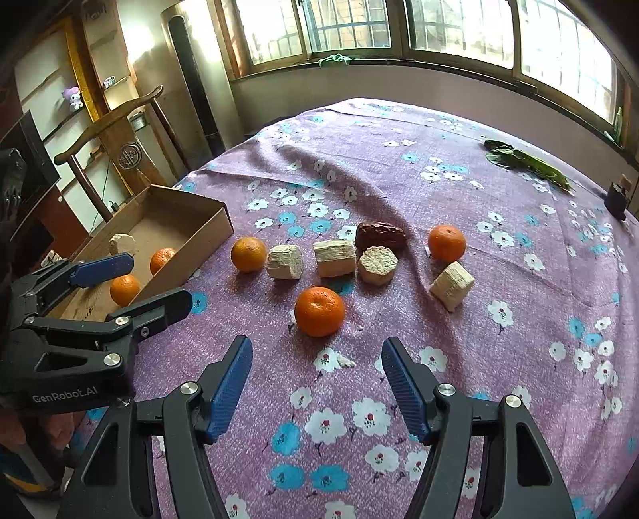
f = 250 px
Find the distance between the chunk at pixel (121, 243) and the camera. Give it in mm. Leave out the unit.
235
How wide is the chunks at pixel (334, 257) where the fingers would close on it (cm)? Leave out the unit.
3.1
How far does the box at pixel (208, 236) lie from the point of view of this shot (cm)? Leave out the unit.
23.1
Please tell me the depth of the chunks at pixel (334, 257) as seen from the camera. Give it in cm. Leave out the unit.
18.6
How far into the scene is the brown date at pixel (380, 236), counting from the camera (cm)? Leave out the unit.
19.5
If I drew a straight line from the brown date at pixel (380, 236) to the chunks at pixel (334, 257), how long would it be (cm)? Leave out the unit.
4.4
